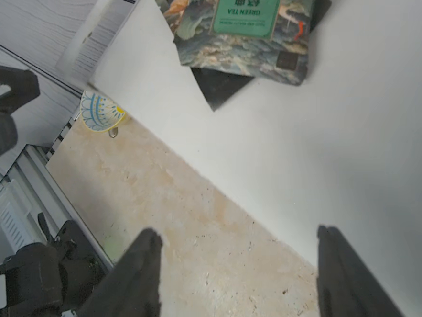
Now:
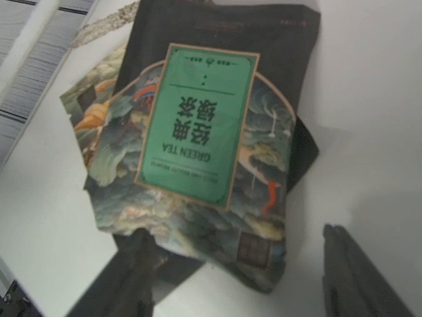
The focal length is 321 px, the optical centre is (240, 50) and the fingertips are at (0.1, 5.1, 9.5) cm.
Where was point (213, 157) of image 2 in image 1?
[262, 12]
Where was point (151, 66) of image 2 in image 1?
out of view
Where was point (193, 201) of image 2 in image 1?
[248, 38]
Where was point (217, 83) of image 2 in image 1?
out of view
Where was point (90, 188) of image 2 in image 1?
[177, 42]
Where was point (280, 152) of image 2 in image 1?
[307, 5]
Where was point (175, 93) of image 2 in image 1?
out of view
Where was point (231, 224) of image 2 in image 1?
[273, 48]
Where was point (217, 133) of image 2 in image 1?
out of view
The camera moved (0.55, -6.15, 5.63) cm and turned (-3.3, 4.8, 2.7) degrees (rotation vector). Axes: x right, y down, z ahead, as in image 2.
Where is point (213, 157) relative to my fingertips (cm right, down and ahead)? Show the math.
In image 1: (262, 12)
Lens distortion: small
Without the rotation = (262, 12) rotated by (3.3, -4.8, -2.7) degrees = (233, -7)
Shift in y = -7 - 157 = -164 px
Pixels from centre = -7 - 50 = -57 px
Depth = (focal length * move down - pixels from centre * move ahead) / shift = (321 * (-6.15) - (-57) * 5.63) / (-164) = (-1974.15 - (-320.91)) / (-164) = -1653.24 / (-164) = 10.1 cm
Right of the camera ≈ -0.8 cm
Down from the camera ≈ 3.1 cm
From the fingertips = (right, down, depth) - fingertips = (-0.8, 3.1, 10.1) - (0.1, 5.1, 9.5) = (-0.9, -2.0, 0.6) cm
Is that point where the fingertips would close? maybe
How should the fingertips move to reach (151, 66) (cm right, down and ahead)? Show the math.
In image 1: out of view, so can't triangulate
Depth by eye ≈ 13.1 cm
Right of the camera = (x - centre x) * depth / focal length = (151 - 240) * 13.1 / 321 = -3.6 cm
Down from the camera = (y - centre y) * depth / focal length = (66 - 50) * 13.1 / 321 = 0.7 cm
From the fingertips = (right, down, depth) - fingertips = (-3.6, 0.7, 13.1) - (0.1, 5.1, 9.5) = (-3.7, -4.4, 3.6) cm
Is that point where the fingertips would close? no
